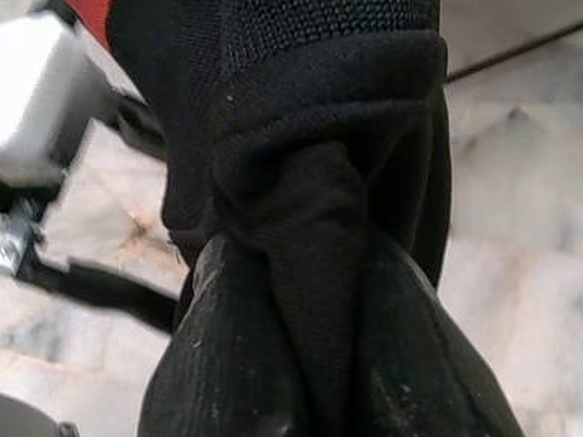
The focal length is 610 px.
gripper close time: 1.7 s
Which is nearer to us in this shot, point x=271, y=229 or point x=8, y=241?
point x=271, y=229
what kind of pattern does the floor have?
marbled, pale with grey patches
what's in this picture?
A close-up of dark gripper fingers pinching a piece of black fabric, with a pale marbled floor below and a blurry white and black object on the left.
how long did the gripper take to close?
The gripper took 1.7 s to close.
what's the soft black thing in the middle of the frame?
black fabric, likely a garment
What's the length of the vector from point x=8, y=241 to point x=239, y=233? Use mm. Leave out the unit.
203
Depth reading at the garment at x=310, y=248? Use mm. Leave out the unit.
67
